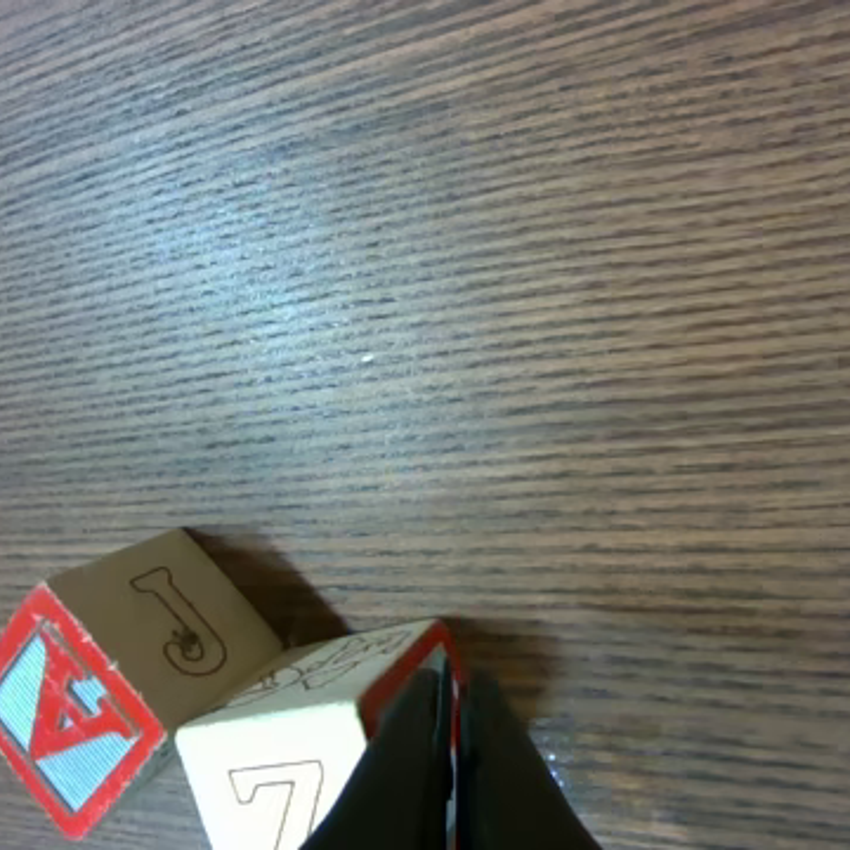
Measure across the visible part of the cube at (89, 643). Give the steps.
Actual size ~ 2.8 cm
Edges: (38, 588), (169, 730)
Size in the image = sqrt((169 - 38)**2 + (730 - 588)**2) = 193 px
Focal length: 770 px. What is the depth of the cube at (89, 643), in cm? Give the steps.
Depth = focal length * actual size / size in the image = 770 * 2.8 / 193 = 11.2 cm
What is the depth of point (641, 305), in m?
0.104
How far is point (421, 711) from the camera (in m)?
0.079
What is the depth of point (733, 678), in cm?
10.6
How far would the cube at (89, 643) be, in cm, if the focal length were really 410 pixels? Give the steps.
Depth = focal length * actual size / size in the image = 410 * 2.8 / 193 = 5.9 cm
